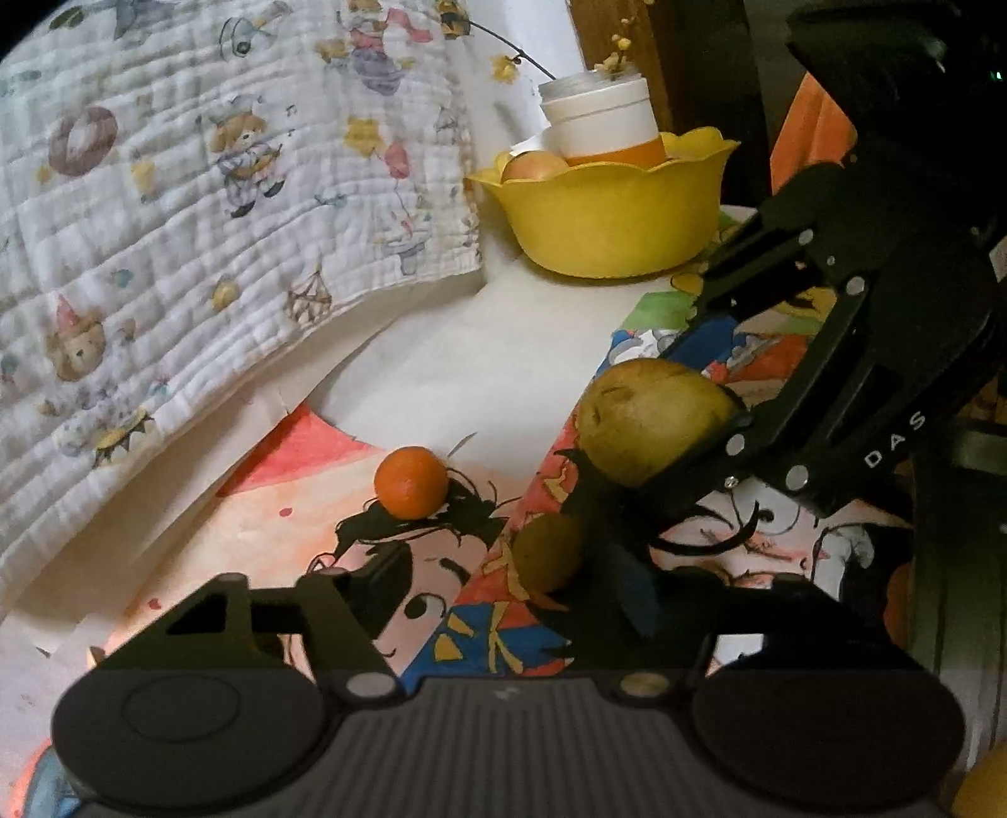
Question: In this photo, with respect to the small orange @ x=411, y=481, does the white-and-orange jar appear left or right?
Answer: right

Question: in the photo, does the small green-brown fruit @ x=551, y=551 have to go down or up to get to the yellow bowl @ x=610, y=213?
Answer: up

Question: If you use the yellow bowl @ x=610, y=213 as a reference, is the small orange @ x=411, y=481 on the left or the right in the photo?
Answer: left

